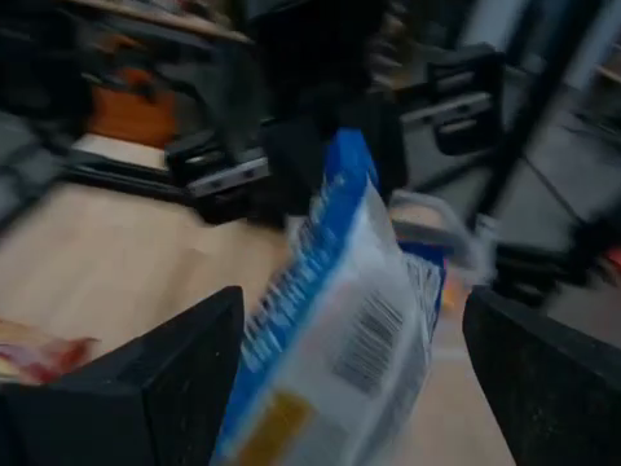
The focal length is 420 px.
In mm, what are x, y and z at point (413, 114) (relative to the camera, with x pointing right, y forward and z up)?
(59, 237, 67)

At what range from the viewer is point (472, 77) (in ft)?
0.746

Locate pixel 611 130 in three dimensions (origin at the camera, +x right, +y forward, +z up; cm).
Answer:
(334.5, 452.9, 114.5)

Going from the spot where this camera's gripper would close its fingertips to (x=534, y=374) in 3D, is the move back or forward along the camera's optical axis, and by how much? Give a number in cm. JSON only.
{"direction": "back", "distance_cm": 3.3}

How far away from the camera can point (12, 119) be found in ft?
8.497

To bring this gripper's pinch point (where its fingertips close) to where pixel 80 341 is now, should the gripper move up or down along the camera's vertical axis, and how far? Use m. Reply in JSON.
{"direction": "down", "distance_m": 0.100}

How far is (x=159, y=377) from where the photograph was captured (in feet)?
0.204

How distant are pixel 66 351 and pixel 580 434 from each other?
48.8 centimetres

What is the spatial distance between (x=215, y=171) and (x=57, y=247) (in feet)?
1.539

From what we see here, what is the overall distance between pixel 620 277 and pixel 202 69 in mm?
3064

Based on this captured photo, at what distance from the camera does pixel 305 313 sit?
131 millimetres

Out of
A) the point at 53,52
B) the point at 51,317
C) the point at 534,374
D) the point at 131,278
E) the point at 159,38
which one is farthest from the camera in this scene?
the point at 159,38

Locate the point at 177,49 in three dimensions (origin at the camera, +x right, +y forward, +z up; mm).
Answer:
(-902, 2878, 1248)

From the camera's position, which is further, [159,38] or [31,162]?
[159,38]

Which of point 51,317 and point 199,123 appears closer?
point 51,317

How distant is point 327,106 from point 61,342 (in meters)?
0.394

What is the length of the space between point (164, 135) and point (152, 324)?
211.7 centimetres

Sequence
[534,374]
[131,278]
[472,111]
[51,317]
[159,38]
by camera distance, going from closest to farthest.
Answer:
[534,374], [472,111], [51,317], [131,278], [159,38]

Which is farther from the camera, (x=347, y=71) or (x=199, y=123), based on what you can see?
(x=199, y=123)

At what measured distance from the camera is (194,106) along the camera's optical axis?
108.17 inches

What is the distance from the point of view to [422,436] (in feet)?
1.592

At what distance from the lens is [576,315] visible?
6.661 feet

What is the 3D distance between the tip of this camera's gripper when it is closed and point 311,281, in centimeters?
2.9

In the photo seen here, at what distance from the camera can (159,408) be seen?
0.061 meters

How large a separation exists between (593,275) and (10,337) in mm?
912

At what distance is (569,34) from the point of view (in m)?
0.557

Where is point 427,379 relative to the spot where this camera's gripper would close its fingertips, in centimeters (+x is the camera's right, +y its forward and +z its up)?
(14.4, 44.7, -17.7)
